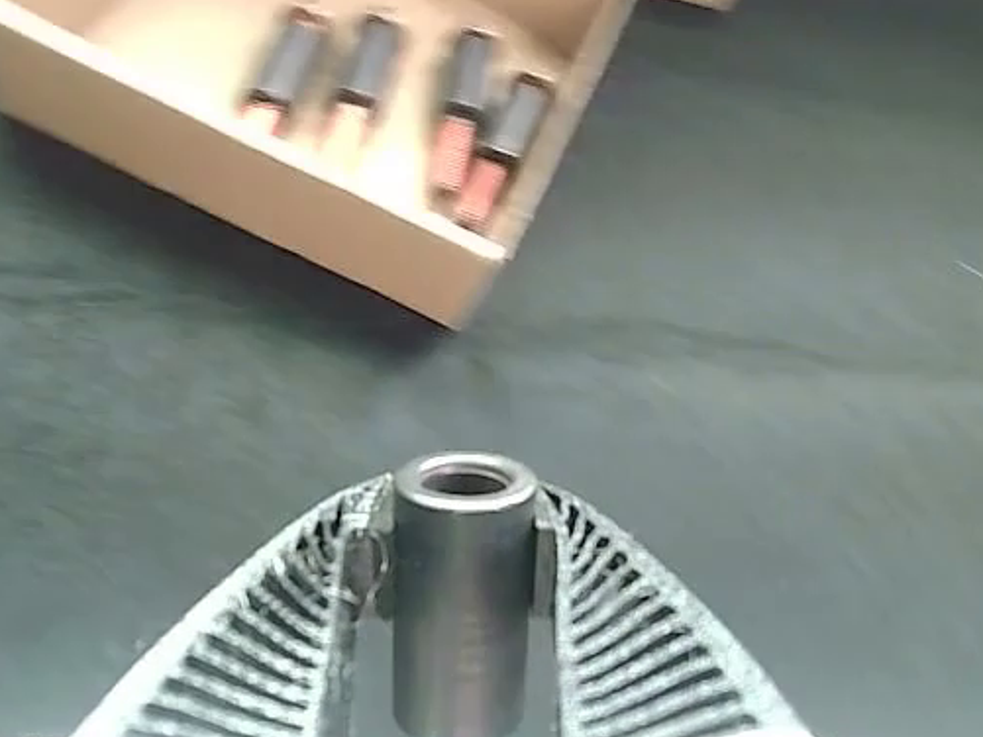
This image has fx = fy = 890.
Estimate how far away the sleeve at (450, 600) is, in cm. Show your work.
Actual size ≈ 2.0 cm
Endpoints: (390, 597), (531, 605)
Size in pixels = √((531 − 390)² + (605 − 597)²) = 141 px
Depth = focal length × actual size / size in pixels = 890 × 2.0 / 141 = 12.6 cm
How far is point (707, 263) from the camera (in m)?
0.348
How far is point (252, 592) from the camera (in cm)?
10.2
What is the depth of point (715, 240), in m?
0.357
